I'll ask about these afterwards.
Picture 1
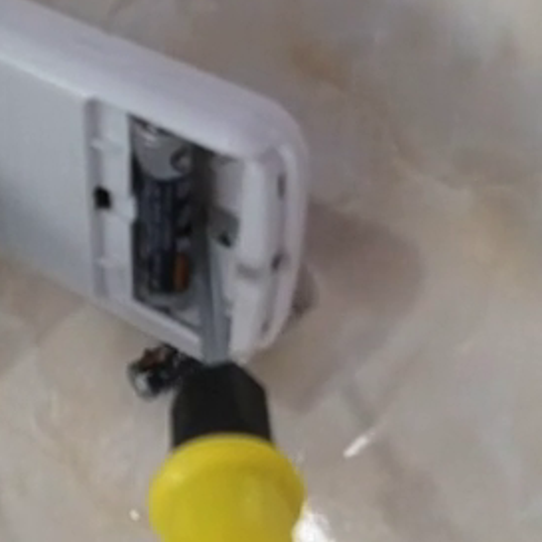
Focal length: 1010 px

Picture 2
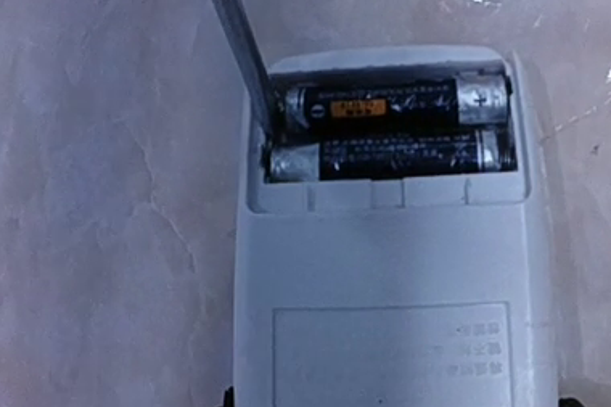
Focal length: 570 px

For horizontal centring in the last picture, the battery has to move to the left.
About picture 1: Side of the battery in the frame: left.
